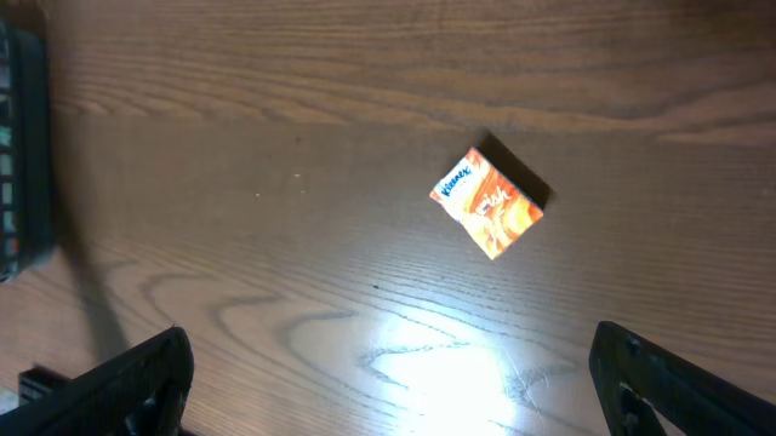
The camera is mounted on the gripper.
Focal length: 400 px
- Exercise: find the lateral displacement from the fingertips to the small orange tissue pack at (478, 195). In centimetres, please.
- It's 6.9 centimetres to the right.
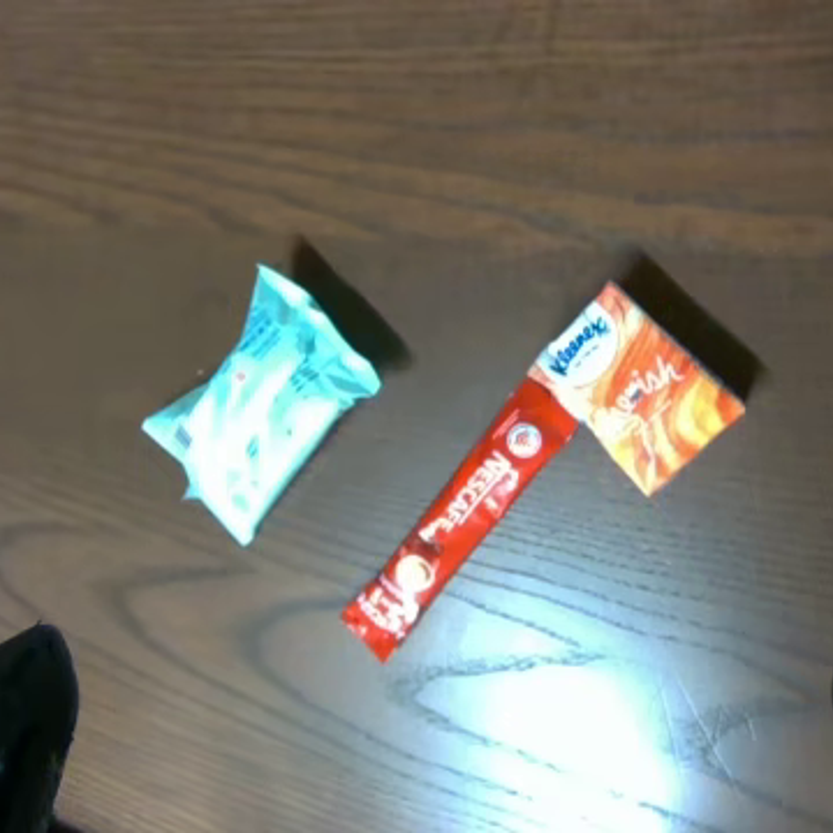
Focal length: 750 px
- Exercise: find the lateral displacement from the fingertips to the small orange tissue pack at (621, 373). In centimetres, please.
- It's 6.9 centimetres to the right.
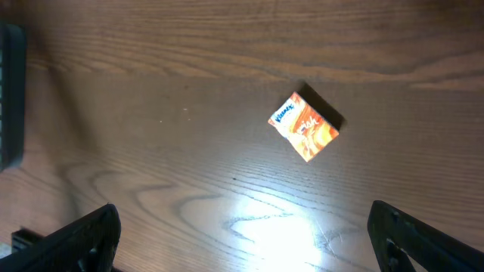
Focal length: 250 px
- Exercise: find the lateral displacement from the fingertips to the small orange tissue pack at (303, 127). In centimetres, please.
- It's 7.5 centimetres to the right.
